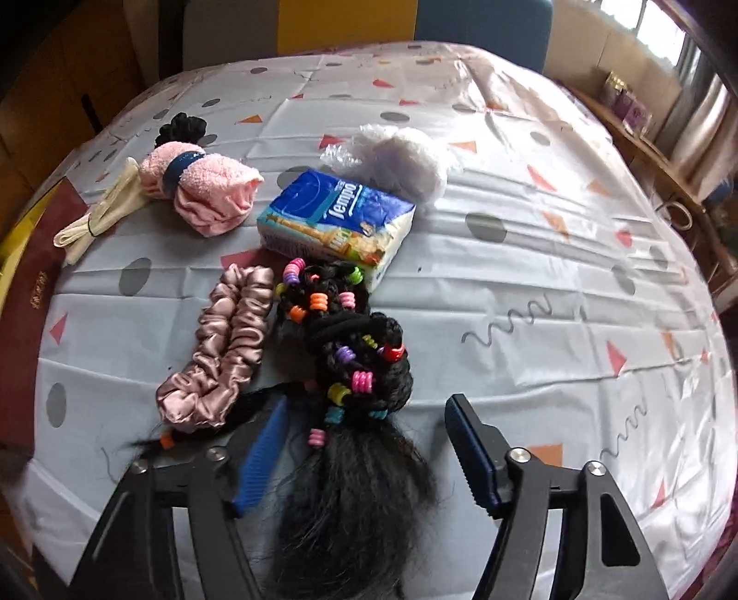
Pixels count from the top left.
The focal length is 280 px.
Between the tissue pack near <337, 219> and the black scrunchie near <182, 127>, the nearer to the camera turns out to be the tissue pack.
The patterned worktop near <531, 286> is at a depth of 15.4 centimetres.
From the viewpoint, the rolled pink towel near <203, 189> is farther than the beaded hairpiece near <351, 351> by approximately 2.6 centimetres.
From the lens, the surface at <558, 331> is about 14.3 centimetres away.
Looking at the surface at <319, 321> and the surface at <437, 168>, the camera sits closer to the surface at <319, 321>.
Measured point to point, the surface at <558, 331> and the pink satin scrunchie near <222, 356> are 18.2 centimetres apart.
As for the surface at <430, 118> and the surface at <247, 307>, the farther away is the surface at <430, 118>.
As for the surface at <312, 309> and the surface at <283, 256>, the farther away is the surface at <283, 256>.
